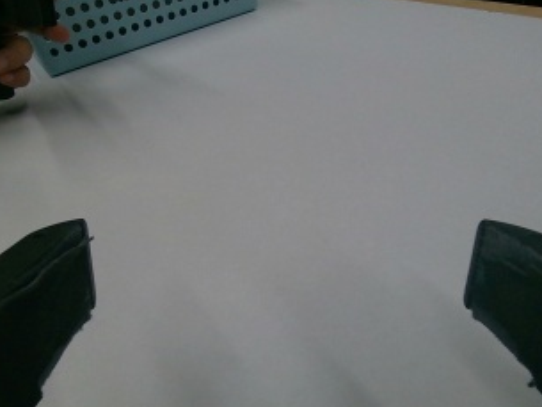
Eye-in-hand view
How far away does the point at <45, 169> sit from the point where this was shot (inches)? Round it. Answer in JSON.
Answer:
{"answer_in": 10}
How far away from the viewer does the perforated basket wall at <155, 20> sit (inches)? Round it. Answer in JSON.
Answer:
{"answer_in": 16}
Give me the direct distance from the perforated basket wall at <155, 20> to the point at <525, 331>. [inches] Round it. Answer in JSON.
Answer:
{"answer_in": 17}
